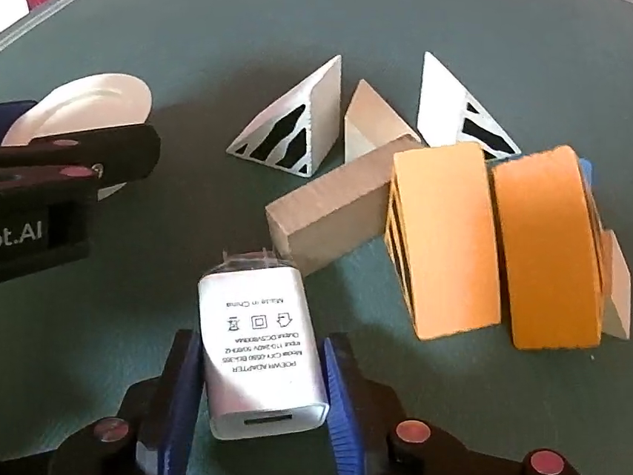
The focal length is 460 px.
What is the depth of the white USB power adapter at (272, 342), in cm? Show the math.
Physical size ≈ 2.7 cm
Edges: (205, 350), (314, 338)
Size in the image = √((314 - 205)² + (350 - 338)²) = 110 px
Depth = focal length × physical size / size in the image = 460 × 2.7 / 110 = 11.3 cm
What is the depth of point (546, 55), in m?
0.233
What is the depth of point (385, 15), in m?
0.278
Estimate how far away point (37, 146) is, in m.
0.105
